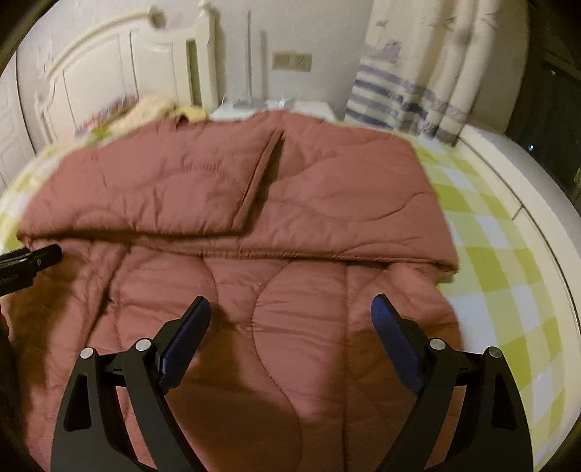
<question>Who is nearer to the camera, the point at [464, 133] or the point at [227, 169]?</question>
<answer>the point at [227, 169]</answer>
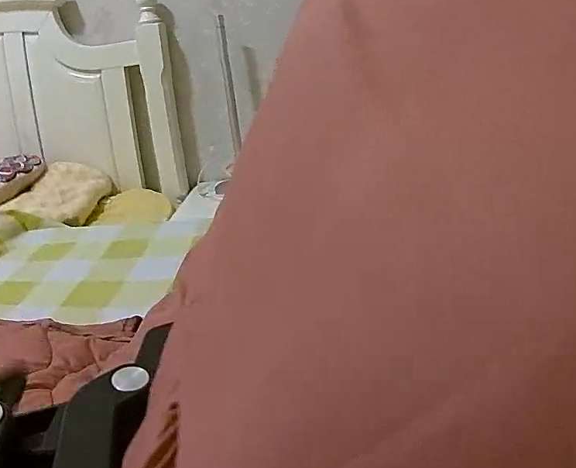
<question>Who is nearer to the camera, the point at [119, 74] or the point at [181, 230]?</question>
<answer>the point at [181, 230]</answer>
